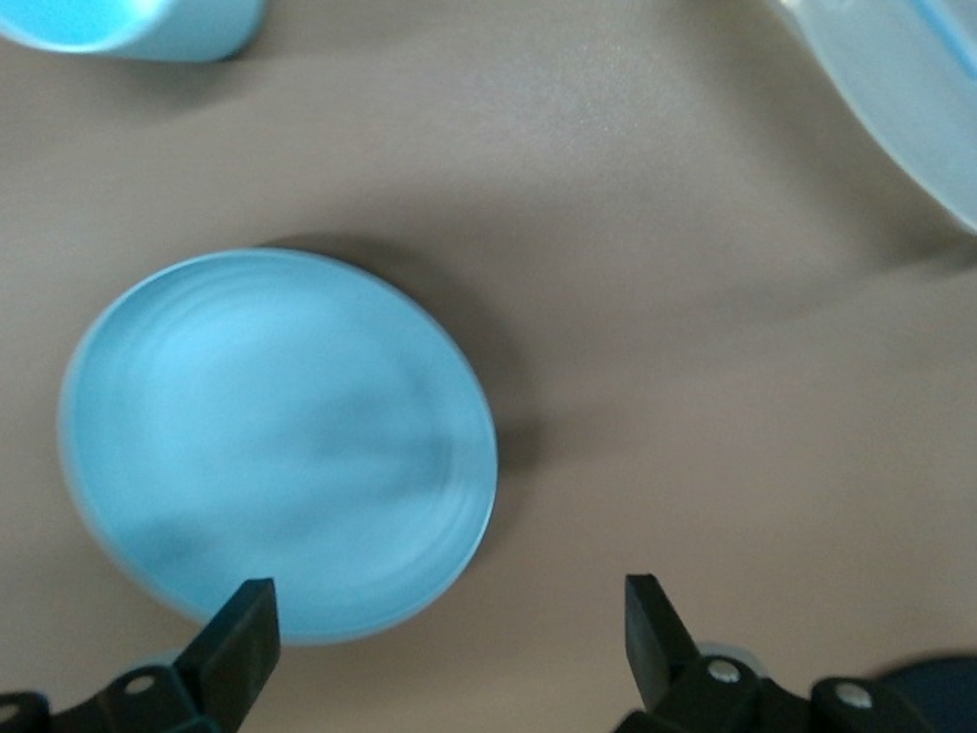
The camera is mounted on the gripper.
For a straight-on approach to the pale blue plate at (272, 419), shift the end effector 0.09 meters left and 0.02 meters up.
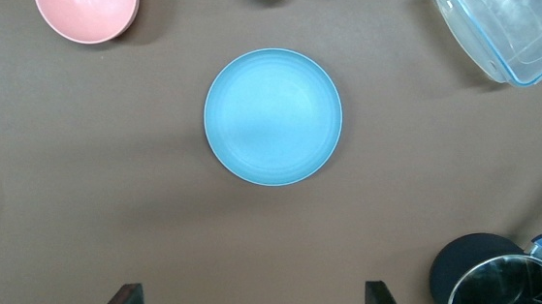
For a straight-on approach to the pale blue plate at (272, 105), shift the end effector 0.00 meters right and 0.08 meters up.
